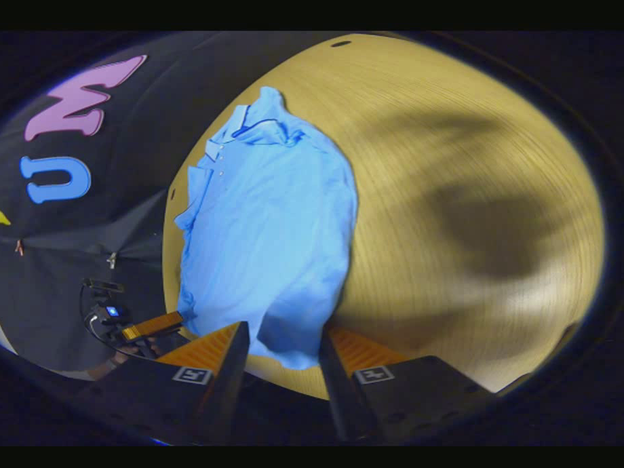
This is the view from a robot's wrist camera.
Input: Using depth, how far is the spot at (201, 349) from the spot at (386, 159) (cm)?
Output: 18.6 centimetres
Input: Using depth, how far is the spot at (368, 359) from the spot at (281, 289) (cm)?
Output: 11.5 centimetres
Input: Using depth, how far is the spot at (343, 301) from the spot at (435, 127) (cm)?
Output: 16.0 centimetres
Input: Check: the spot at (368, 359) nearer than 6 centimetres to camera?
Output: no
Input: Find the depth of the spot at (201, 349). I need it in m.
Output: 0.093 metres
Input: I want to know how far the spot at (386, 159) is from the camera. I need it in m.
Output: 0.145 metres
